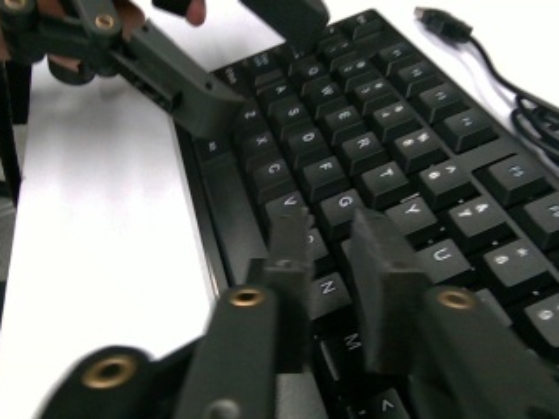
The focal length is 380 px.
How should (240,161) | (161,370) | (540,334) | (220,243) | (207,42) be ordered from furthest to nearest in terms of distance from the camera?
(207,42), (240,161), (220,243), (540,334), (161,370)

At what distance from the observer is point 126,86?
0.247m

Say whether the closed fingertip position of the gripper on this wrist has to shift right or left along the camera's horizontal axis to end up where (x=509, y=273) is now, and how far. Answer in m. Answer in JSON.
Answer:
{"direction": "right", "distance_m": 0.057}

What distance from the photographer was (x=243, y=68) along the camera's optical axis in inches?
8.16

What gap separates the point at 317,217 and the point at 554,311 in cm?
8.0

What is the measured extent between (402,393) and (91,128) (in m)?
0.217

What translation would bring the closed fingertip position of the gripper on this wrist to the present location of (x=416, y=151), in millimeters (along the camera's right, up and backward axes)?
(41, 29, -34)

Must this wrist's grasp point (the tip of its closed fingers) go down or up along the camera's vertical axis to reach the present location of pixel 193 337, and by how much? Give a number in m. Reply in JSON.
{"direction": "down", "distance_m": 0.041}

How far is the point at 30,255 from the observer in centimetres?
17.9

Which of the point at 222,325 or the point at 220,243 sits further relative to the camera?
the point at 220,243

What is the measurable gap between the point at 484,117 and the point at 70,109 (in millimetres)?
237

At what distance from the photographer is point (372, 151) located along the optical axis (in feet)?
0.498

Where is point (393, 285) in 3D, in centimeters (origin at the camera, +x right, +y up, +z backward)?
(2.1, -1.4, -6.8)

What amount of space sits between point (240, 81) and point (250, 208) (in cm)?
8.3

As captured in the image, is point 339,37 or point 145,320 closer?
point 145,320

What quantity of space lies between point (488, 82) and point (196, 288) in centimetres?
17.4

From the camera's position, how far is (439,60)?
0.208 meters

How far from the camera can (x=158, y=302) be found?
15.2 cm

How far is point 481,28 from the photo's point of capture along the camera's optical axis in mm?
217

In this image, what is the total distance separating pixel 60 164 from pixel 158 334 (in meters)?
0.126

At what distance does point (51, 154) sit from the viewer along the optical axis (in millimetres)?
221

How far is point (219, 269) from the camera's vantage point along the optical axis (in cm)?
14.0

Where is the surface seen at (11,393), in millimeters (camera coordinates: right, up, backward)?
(-99, -68, -142)

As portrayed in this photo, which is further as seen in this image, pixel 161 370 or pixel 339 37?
pixel 339 37

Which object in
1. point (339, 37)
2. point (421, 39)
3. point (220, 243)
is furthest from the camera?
point (421, 39)

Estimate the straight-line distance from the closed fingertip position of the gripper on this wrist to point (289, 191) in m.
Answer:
0.042

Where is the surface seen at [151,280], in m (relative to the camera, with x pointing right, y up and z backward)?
(-0.053, -0.029, -0.158)
